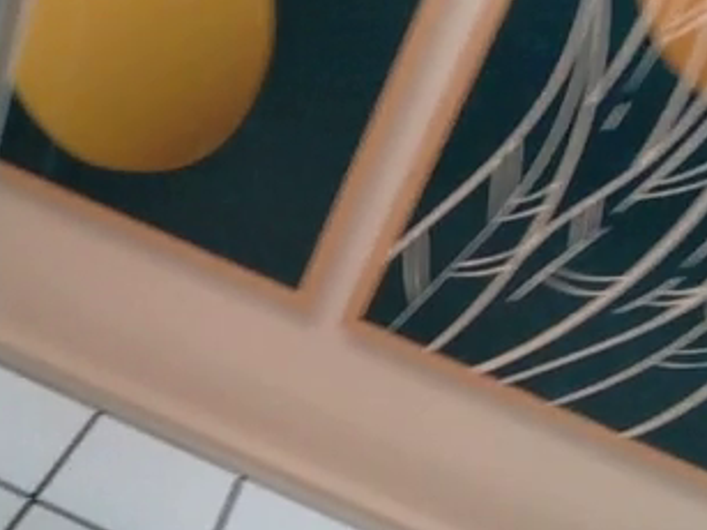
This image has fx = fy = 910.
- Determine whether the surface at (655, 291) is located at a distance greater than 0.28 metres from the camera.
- yes
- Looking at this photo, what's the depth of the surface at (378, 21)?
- 0.517 metres or so.
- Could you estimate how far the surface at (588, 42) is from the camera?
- Depth: 0.508 metres.
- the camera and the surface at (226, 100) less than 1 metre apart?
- yes
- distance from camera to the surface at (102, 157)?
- 0.562 metres.
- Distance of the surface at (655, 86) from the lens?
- About 0.511 metres from the camera.
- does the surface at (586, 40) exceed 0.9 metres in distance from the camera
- no
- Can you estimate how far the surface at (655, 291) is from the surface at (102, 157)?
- The distance is about 0.340 metres.
